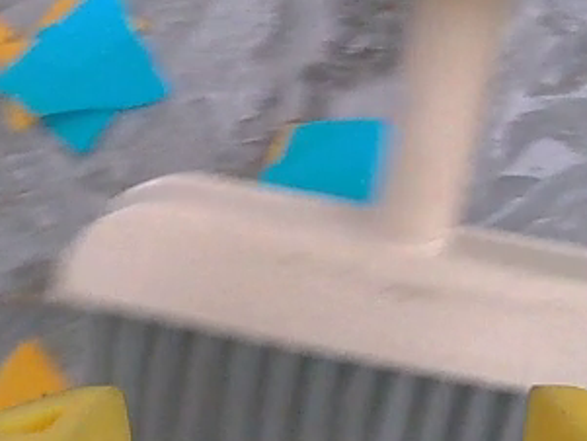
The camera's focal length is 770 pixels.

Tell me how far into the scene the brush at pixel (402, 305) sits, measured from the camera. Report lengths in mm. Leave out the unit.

175

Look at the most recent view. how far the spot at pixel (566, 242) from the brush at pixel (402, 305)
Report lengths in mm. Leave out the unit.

178

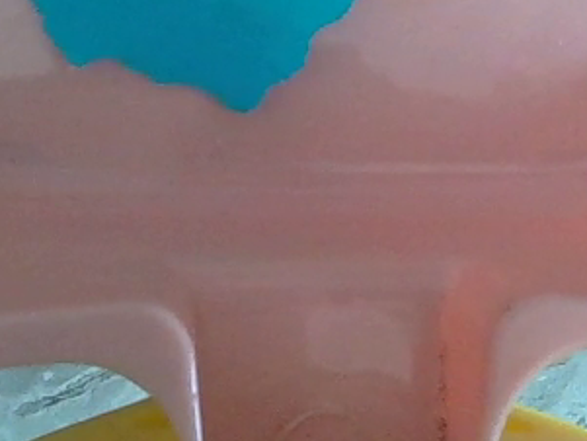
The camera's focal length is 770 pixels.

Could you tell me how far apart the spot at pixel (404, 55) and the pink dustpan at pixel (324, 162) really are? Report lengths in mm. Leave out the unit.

17

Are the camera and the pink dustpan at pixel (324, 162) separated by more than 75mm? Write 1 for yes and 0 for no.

1

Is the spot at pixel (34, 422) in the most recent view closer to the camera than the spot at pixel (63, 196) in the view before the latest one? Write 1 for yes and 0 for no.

1

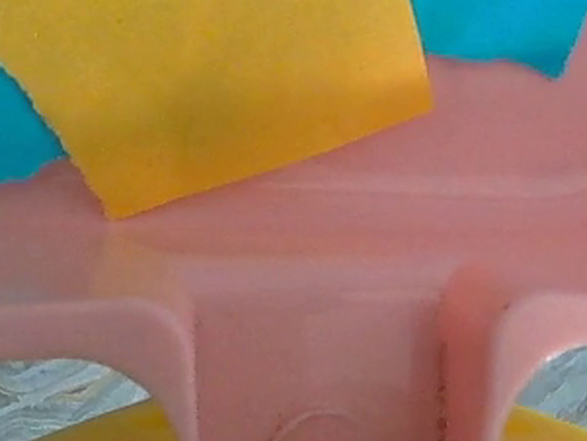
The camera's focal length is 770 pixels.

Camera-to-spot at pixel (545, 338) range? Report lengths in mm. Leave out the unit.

61

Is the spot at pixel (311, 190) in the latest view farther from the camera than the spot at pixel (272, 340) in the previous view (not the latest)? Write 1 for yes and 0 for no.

1

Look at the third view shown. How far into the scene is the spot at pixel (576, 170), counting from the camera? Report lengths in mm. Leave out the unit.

93

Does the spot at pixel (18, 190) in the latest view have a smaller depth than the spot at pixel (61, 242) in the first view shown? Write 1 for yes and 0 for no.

1

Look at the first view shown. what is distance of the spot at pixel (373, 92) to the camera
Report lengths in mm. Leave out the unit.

363

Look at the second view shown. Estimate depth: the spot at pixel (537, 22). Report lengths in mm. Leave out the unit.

93

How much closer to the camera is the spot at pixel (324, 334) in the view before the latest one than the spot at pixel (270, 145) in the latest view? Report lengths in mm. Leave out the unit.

29

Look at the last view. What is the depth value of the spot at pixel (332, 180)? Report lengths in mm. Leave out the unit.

93

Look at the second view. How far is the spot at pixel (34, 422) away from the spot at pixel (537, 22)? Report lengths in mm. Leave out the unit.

97

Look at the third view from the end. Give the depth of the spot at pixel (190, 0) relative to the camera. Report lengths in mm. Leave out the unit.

387

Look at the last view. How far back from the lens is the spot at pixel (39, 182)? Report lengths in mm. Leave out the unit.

90

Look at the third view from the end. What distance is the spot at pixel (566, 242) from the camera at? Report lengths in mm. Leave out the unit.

327

